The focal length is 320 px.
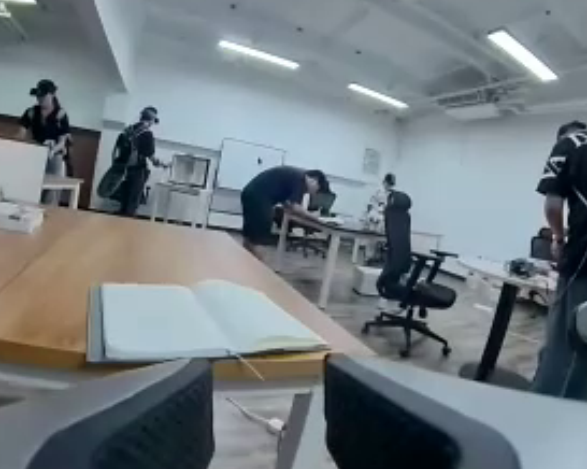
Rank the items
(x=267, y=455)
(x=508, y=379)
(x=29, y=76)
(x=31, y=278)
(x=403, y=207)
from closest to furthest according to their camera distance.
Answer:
(x=31, y=278) → (x=267, y=455) → (x=508, y=379) → (x=403, y=207) → (x=29, y=76)

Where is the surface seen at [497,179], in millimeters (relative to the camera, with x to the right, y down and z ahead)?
(3342, -836, 4815)

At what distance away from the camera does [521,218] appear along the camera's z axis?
175.42 inches

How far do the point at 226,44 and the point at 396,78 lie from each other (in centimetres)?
315.3

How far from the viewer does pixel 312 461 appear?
0.470 meters

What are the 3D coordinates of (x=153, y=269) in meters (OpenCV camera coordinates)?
(-0.277, 0.074, 0.615)

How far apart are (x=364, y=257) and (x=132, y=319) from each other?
5343 mm

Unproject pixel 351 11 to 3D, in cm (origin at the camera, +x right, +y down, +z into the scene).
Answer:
(81.2, -293.1, 370.8)

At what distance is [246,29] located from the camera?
14.051ft

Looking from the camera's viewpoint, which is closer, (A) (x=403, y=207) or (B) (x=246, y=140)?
(A) (x=403, y=207)

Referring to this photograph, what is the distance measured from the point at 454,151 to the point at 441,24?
2.512 m

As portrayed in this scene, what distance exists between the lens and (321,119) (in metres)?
5.915

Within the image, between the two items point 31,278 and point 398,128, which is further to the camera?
point 398,128

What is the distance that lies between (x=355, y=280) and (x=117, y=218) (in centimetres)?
300.7

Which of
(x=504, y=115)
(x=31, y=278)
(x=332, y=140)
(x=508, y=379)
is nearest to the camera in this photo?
(x=31, y=278)

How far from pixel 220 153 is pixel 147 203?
58.87 inches

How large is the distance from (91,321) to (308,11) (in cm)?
475.0

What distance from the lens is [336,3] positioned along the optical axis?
11.731ft

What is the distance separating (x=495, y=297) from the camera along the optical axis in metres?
4.137

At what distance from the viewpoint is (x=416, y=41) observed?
413.0cm

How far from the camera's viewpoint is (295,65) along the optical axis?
174.36 inches

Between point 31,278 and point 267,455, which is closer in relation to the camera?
point 31,278

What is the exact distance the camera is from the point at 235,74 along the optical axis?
203.23 inches
